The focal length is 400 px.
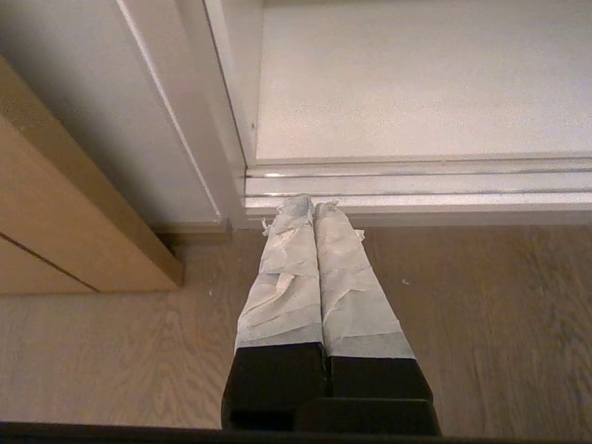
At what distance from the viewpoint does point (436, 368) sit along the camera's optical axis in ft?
2.236

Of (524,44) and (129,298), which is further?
(524,44)

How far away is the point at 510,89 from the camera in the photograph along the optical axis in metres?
0.841

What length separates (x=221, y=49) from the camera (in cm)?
53.1

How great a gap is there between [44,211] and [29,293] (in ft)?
1.327

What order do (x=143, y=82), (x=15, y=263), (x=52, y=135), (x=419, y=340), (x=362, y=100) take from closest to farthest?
(x=52, y=135)
(x=143, y=82)
(x=15, y=263)
(x=419, y=340)
(x=362, y=100)

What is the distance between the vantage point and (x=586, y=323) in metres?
0.712

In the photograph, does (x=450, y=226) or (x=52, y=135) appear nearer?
(x=52, y=135)

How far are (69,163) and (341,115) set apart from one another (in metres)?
0.569

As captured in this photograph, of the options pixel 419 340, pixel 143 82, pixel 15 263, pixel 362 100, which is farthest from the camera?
pixel 362 100

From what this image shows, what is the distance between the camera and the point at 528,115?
81.0 cm

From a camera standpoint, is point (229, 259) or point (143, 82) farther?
point (229, 259)

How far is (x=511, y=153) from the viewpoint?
77.7 cm

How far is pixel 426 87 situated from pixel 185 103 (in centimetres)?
57.3

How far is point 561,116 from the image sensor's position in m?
0.808

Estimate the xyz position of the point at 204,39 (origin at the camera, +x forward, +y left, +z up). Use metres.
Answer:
(0.466, 0.108, 0.214)

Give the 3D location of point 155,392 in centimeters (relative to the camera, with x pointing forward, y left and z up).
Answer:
(67.0, 24.3, -29.4)

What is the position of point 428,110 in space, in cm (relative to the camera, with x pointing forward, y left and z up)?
(82.4, -26.3, 22.4)

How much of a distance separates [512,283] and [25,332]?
905 mm

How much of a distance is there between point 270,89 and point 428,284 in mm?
512

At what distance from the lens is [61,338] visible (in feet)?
2.336

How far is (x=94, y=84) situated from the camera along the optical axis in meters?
0.417

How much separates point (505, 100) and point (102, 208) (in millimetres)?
782
